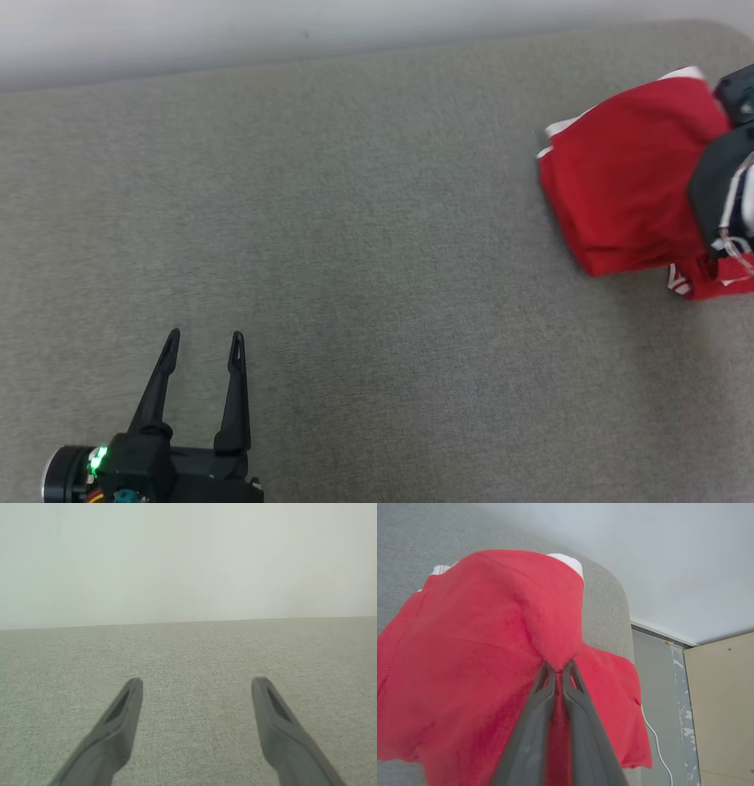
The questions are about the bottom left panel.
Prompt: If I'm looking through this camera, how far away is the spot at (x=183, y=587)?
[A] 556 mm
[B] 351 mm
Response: [A]

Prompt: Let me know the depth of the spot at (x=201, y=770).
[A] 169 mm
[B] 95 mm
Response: [A]

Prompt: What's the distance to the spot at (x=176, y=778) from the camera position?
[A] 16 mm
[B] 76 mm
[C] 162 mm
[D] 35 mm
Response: [C]

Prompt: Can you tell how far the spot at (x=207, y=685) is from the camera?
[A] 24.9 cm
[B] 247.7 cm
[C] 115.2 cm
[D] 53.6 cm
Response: [A]

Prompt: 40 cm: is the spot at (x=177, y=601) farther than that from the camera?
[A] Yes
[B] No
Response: [A]

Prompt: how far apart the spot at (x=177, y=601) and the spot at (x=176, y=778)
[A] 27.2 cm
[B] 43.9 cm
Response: [B]

